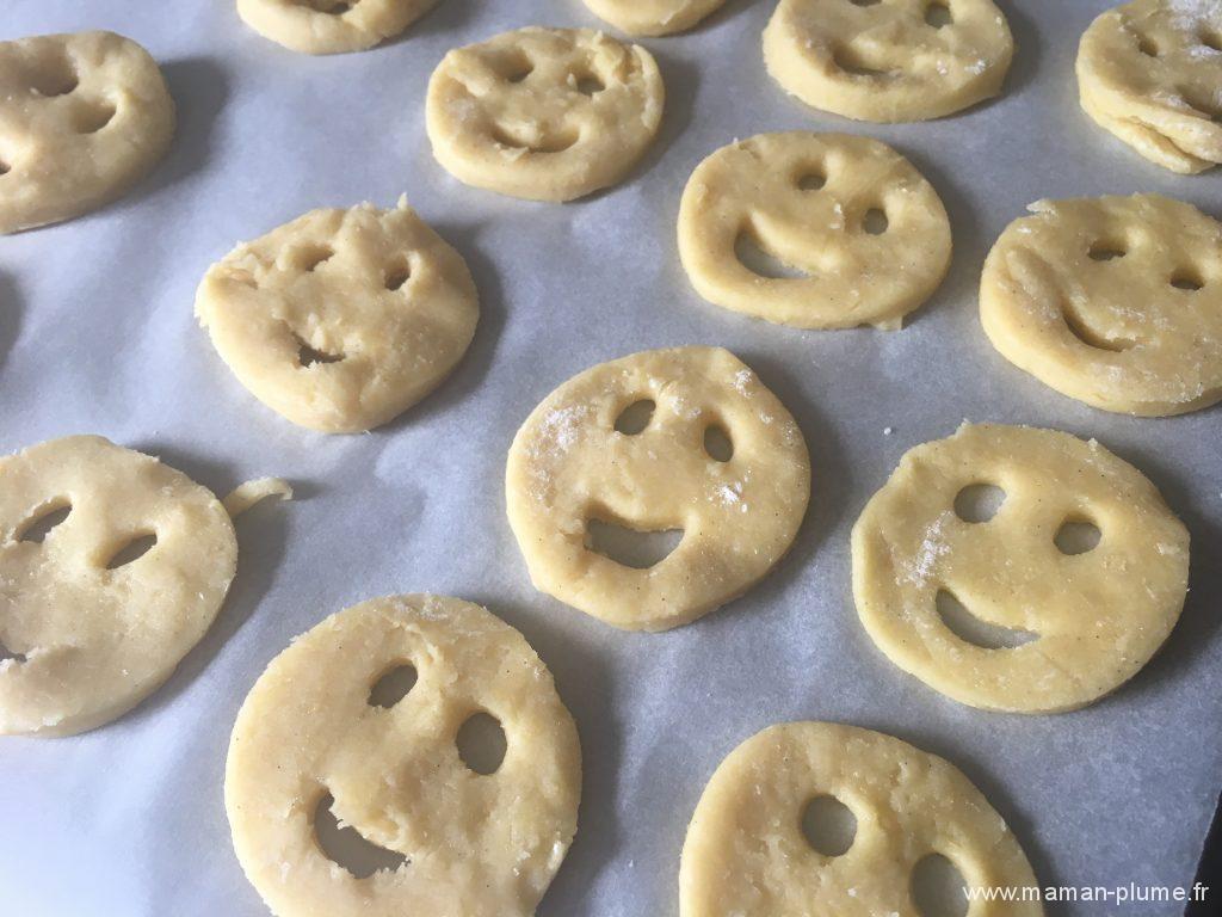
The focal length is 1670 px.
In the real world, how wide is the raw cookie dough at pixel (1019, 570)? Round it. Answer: 6 centimeters
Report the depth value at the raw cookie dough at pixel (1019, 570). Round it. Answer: 30 centimeters
